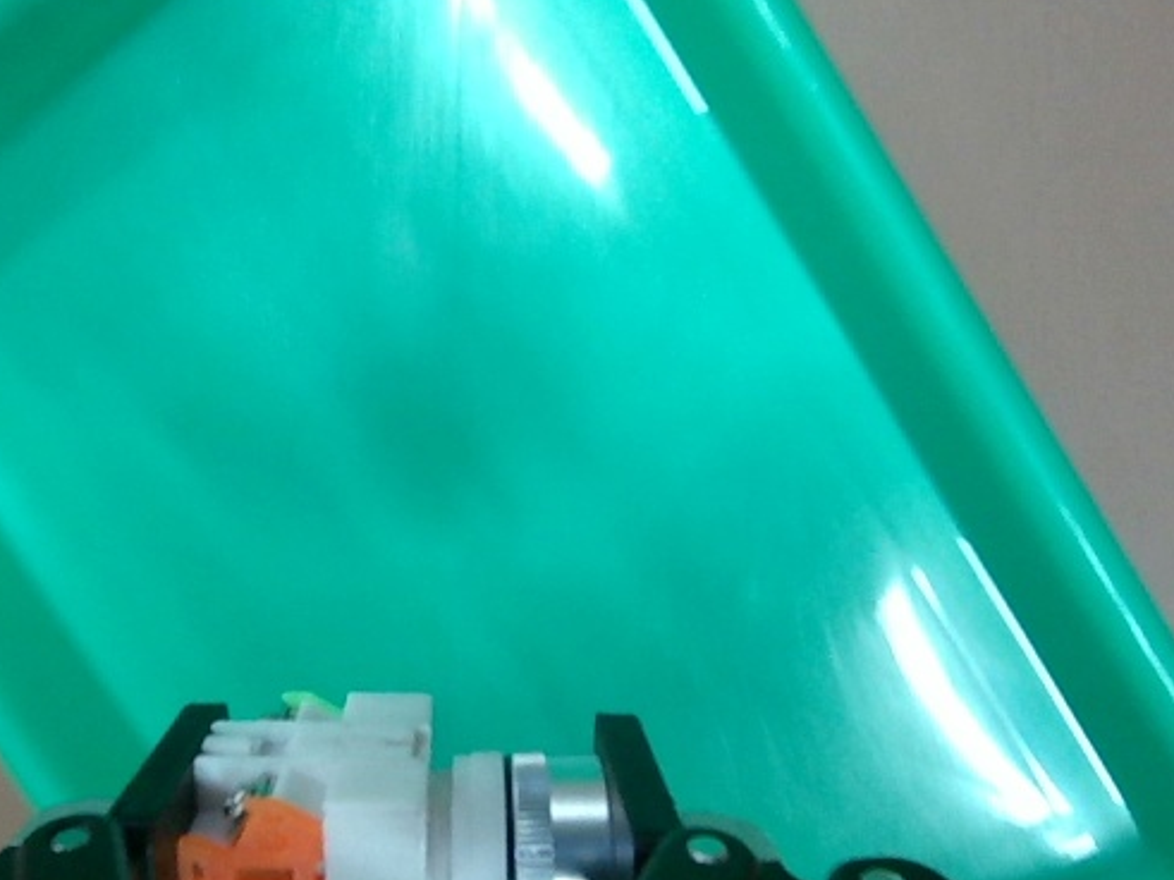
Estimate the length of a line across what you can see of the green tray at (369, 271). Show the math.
Actual span ≈ 24.8 cm
Opposite edges: (40, 802), (944, 259)
Span in pixels = sqrt((944 - 40)^2 + (802 - 259)^2) = 1055 px
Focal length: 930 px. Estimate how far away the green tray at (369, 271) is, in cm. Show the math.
Distance = focal length * actual span / span in pixels = 930 * 24.8 / 1055 = 21.9 cm
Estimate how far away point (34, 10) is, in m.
0.208
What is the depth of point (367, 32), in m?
0.214
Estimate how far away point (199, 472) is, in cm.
24.2
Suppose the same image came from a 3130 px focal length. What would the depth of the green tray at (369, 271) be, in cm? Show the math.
Distance = focal length * actual span / span in pixels = 3130 * 24.8 / 1055 = 73.6 cm
